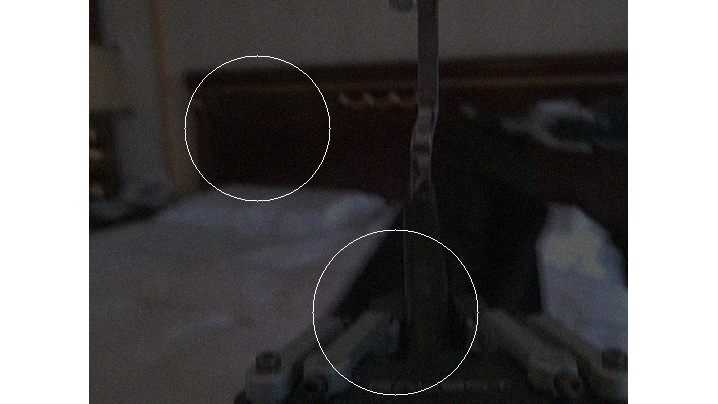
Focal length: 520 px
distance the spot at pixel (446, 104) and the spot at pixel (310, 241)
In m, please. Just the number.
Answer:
0.80
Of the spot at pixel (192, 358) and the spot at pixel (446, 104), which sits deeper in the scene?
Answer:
spot at pixel (446, 104)
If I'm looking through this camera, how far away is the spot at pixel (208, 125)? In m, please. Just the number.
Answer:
2.45
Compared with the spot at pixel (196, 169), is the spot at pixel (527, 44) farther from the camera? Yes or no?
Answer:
no
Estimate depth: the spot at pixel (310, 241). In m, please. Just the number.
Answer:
1.48
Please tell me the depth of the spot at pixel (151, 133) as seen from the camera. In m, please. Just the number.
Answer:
2.70
